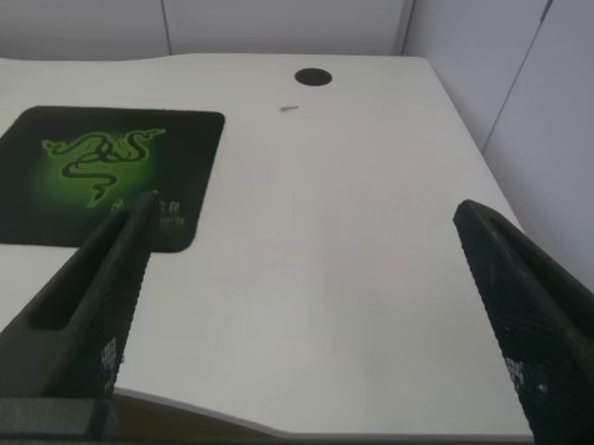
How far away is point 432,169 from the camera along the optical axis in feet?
1.576

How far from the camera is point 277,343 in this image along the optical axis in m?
0.318

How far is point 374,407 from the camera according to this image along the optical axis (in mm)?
286

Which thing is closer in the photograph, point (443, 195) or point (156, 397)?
point (156, 397)

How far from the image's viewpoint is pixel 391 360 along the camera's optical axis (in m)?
0.312

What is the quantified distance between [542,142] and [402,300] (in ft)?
0.743

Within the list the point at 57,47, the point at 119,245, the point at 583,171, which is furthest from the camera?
the point at 57,47

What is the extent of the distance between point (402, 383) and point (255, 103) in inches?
16.60

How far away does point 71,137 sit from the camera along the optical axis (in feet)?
1.626

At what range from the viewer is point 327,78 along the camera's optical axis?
24.87 inches

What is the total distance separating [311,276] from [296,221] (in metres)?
0.070

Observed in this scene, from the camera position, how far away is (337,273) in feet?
1.209

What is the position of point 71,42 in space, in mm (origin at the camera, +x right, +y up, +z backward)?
(-398, 318, -686)

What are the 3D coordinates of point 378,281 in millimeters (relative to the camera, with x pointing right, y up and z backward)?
(72, -53, -365)

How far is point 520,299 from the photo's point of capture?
0.101 metres

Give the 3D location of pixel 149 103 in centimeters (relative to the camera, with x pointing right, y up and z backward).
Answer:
(-21.1, 17.0, -56.2)

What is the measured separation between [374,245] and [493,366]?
142mm

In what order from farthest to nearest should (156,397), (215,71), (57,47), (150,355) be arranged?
1. (57,47)
2. (215,71)
3. (150,355)
4. (156,397)

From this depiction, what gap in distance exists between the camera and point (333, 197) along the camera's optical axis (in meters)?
0.440

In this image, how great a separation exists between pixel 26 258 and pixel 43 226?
4.1 cm

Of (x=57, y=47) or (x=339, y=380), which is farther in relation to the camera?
(x=57, y=47)

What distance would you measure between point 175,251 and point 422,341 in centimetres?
23.3
